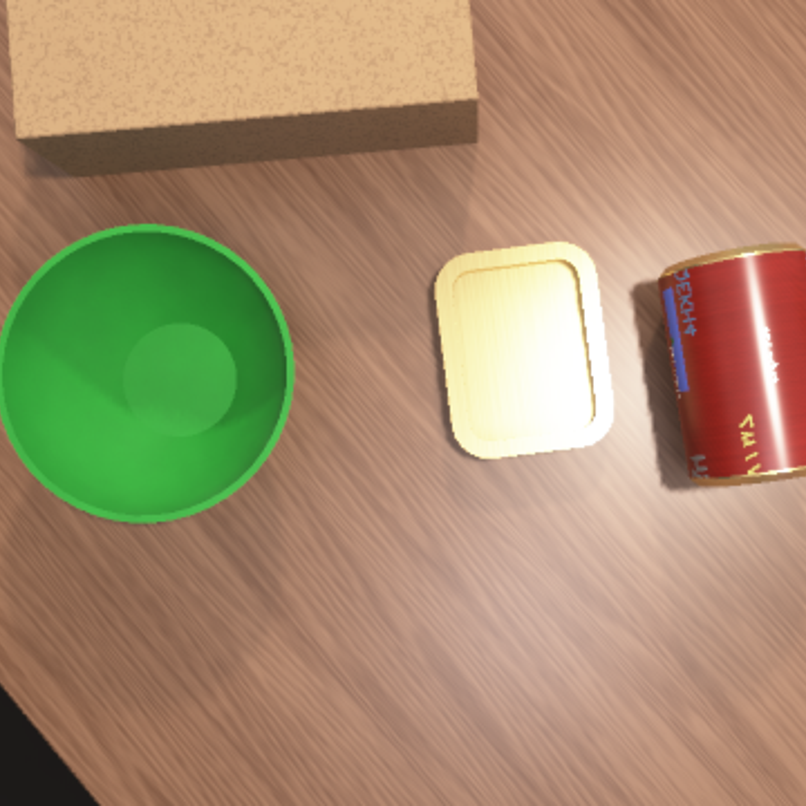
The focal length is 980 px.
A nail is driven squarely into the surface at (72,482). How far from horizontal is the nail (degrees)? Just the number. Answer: 24
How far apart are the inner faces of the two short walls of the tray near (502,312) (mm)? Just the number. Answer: 89
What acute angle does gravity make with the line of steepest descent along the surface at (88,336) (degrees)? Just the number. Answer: 40
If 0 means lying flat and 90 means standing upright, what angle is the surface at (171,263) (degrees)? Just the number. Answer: 57
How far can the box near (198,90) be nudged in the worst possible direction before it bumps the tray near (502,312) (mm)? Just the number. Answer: 62
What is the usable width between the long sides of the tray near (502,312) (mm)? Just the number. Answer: 67
